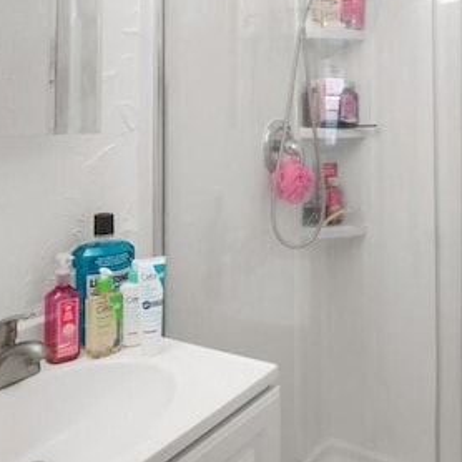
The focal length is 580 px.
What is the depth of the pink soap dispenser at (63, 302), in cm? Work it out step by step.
Edge pixels: (61, 254), (61, 363)
Physical size ≈ 20.9 cm
Size in pixels = 363 - 254 = 109 px
Distance = focal length · physical size / size in pixels = 580 · 20.9 / 109 = 111.2 cm
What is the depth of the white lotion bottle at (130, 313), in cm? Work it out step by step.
Edge pixels: (129, 280), (130, 347)
Physical size ≈ 13.1 cm
Size in pixels = √((130 - 129)² + (347 - 280)²) = 67 px
Distance = focal length · physical size / size in pixels = 580 · 13.1 / 67 = 113.4 cm
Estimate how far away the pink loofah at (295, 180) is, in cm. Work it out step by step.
Edge pixels: (293, 156), (293, 204)
Physical size ≈ 11.2 cm
Size in pixels = 204 - 156 = 48 px
Distance = focal length · physical size / size in pixels = 580 · 11.2 / 48 = 135.3 cm
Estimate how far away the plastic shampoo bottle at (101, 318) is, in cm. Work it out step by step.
Edge pixels: (101, 269), (101, 357)
Physical size ≈ 17.1 cm
Size in pixels = 357 - 269 = 88 px
Distance = focal length · physical size / size in pixels = 580 · 17.1 / 88 = 112.7 cm
